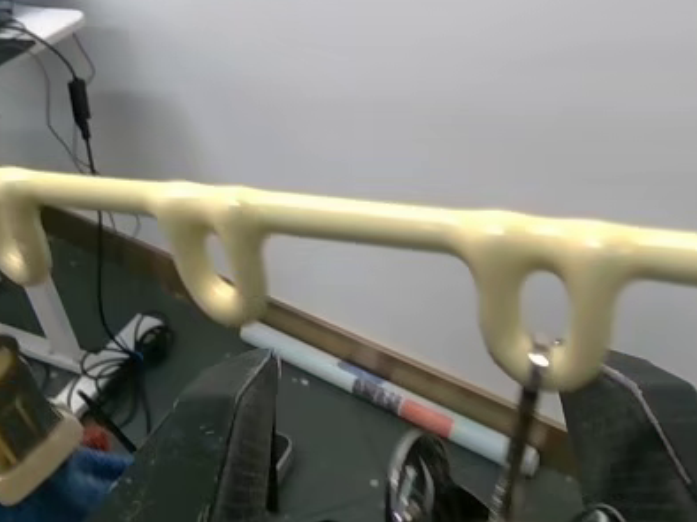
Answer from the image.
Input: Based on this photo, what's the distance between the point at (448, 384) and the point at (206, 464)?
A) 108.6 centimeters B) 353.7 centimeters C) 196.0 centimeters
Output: A
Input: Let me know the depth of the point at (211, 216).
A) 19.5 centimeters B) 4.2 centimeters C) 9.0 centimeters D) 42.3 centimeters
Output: C
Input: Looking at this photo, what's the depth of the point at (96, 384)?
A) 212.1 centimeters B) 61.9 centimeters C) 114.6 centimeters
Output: C
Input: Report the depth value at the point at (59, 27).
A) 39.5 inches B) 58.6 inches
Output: A
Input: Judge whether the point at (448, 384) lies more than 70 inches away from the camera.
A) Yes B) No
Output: B
